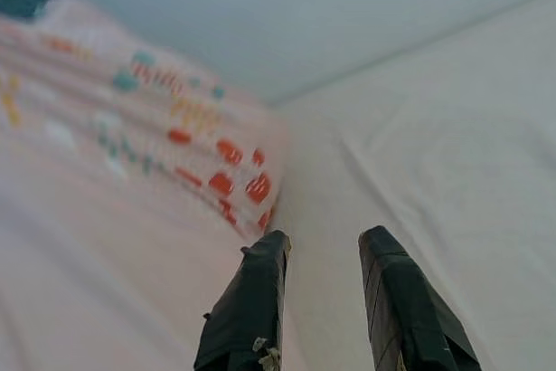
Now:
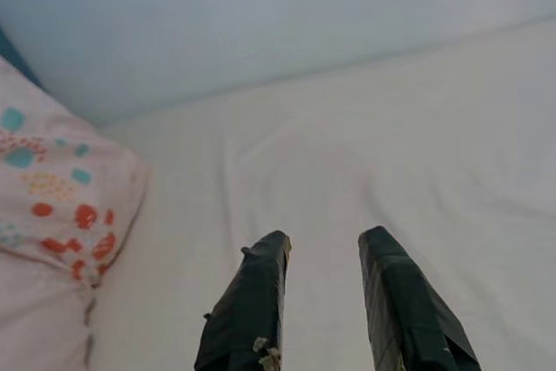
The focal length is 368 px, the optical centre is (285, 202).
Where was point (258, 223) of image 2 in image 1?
[417, 208]
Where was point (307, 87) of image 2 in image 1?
[397, 72]
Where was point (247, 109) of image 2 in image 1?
[340, 105]
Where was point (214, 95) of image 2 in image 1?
[296, 100]
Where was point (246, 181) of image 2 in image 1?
[380, 171]
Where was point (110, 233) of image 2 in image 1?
hidden
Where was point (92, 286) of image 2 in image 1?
hidden
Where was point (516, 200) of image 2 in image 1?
out of view
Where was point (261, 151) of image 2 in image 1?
[382, 140]
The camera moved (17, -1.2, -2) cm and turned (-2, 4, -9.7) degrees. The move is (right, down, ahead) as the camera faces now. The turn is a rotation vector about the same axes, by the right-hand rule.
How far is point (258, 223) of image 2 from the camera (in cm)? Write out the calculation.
Match in image 1: (417, 208)
Lens distortion: small
Without the rotation = (417, 208) rotated by (2, -4, 9.7) degrees = (387, 215)
Shift in x = 387 − 258 = 129 px
Pixels from centre = 387 − 285 = 102 px
Depth = (focal length × move right − pixels from centre × move ahead) / shift = (368 × 17 − 102 × (-2)) / 129 = (6256 − (-204)) / 129 = 6460 / 129 = 50.1 cm
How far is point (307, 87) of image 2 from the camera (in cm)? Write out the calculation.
Match in image 1: (397, 72)
Lens distortion: small
Without the rotation = (397, 72) rotated by (2, -4, 9.7) degrees = (392, 79)
Shift in x = 392 − 307 = 85 px
Pixels from centre = 392 − 285 = 107 px
Depth = (focal length × move right − pixels from centre × move ahead) / shift = (368 × 17 − 107 × (-2)) / 85 = (6256 − (-214)) / 85 = 6470 / 85 = 76.1 cm
